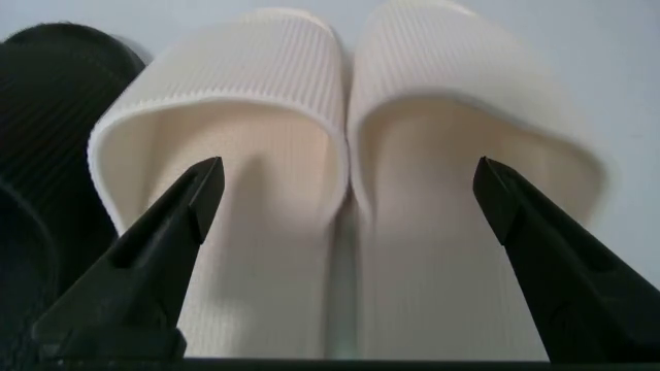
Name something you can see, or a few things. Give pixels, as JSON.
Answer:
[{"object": "white slippers", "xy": [299, 113]}]

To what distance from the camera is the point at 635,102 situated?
186mm

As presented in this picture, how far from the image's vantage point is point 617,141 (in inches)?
7.29
